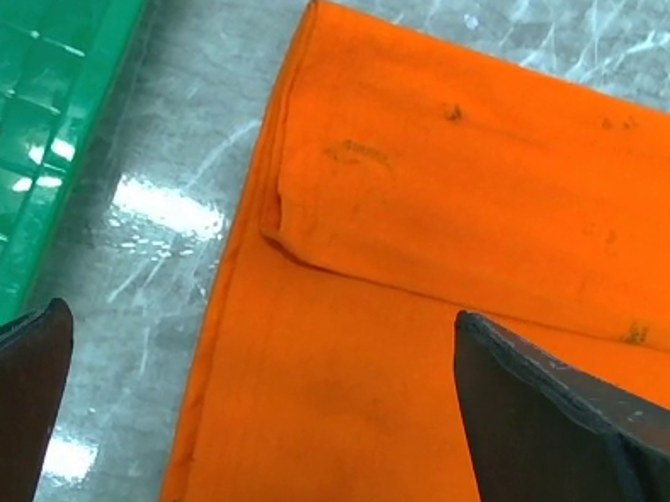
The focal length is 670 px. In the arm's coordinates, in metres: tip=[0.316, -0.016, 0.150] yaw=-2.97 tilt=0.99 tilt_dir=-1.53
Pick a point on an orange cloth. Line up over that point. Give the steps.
Orange cloth: pixel (434, 179)
Spot straight below the gripper: (212, 317)
Offset right in the image ≈ 0.098 m
Offset up in the image ≈ 0.063 m
Image right, in the arm's axes = (cos(yaw), sin(yaw)) = (cos(-2.97), sin(-2.97)) = (-0.985, -0.171)
Image up, in the arm's axes = (-sin(yaw), cos(yaw)) = (0.171, -0.985)
Move = offset right × image right + offset up × image up = 0.098 × (-0.985, -0.171) + 0.063 × (0.171, -0.985) = (-0.086, -0.079) m
Target = tip + move = (0.316, -0.016) + (-0.086, -0.079) = (0.230, -0.095) m
Length of the move = √((-0.086)² + (-0.079)²) = 0.117 m
Lined up before moving (within 0.02 m)? 0.117 ≥ 0.02, so no
